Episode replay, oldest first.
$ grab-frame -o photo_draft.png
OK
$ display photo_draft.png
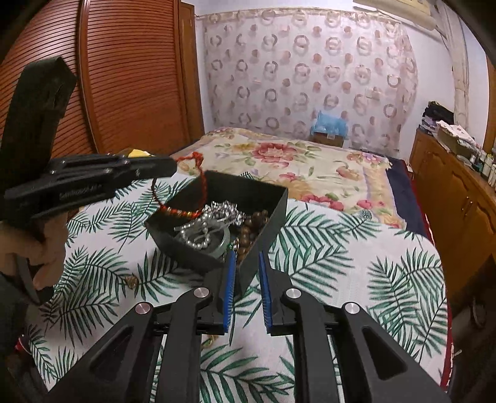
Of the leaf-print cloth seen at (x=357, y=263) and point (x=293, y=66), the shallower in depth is the leaf-print cloth seen at (x=357, y=263).
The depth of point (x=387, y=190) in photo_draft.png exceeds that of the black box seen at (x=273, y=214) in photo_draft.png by 23.4 inches.
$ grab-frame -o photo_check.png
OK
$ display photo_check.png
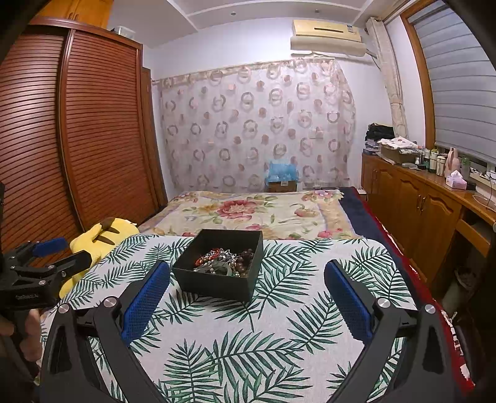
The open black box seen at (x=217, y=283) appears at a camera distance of 10.5 inches.
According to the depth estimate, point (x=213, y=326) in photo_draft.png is 2.5 inches from the camera.
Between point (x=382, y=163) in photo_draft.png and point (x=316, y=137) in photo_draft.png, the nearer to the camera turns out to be point (x=382, y=163) in photo_draft.png.
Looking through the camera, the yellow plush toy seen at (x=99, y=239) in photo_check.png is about 24.2 inches away.
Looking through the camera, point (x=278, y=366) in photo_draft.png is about 4.9 inches away.
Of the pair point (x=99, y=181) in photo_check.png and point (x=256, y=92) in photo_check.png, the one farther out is point (x=256, y=92) in photo_check.png.
